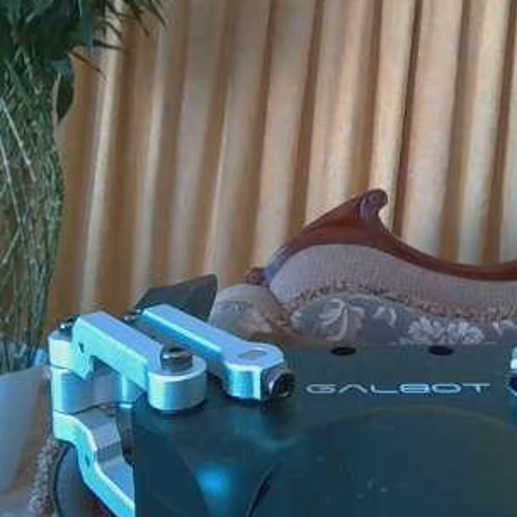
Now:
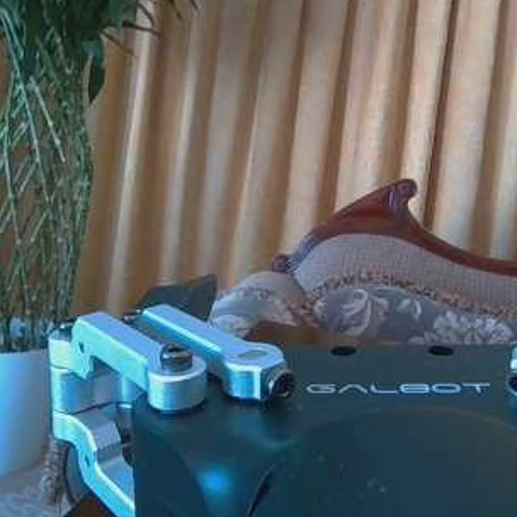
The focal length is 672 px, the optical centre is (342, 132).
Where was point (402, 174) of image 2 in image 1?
[371, 184]
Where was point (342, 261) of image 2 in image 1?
[317, 271]
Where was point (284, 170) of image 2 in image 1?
[254, 184]
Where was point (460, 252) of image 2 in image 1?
[430, 259]
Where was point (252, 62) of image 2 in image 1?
[220, 77]
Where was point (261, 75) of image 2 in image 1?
[228, 90]
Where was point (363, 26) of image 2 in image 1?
[328, 40]
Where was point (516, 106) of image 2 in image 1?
[479, 115]
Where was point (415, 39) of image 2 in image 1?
[380, 52]
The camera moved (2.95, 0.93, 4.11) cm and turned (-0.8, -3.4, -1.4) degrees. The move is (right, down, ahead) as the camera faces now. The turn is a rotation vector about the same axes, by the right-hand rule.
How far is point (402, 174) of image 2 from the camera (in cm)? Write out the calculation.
In image 1: (371, 184)
Lens distortion: small
Corrected for the turn = (371, 184) rotated by (0.8, 3.4, 1.4) degrees = (410, 176)
Shift in x = 410 − 402 = 8 px, too small to triangulate
Depth by eye ≈ 239.8 cm
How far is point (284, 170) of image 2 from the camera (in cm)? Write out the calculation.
In image 1: (254, 184)
Lens distortion: small
Corrected for the turn = (254, 184) rotated by (0.8, 3.4, 1.4) degrees = (293, 173)
Shift in x = 293 − 284 = 9 px, too small to triangulate
Depth by eye ≈ 246.1 cm
